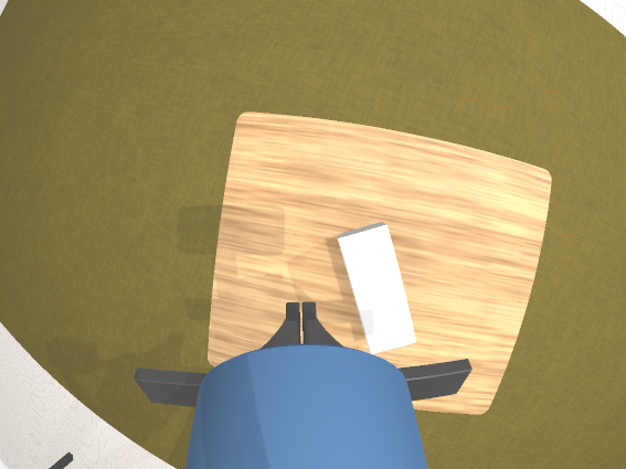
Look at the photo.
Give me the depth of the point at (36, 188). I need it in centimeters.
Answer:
Depth: 34.2 centimeters.
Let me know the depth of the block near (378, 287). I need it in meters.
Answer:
The depth is 0.236 meters.
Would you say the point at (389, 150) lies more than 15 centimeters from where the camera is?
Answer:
Yep.
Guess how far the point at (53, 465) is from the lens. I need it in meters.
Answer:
Close to 1.363 meters.
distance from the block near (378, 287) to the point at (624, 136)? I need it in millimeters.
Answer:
Close to 348 millimeters.
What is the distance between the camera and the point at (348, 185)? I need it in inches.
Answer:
The camera is 11.2 inches from the point at (348, 185).
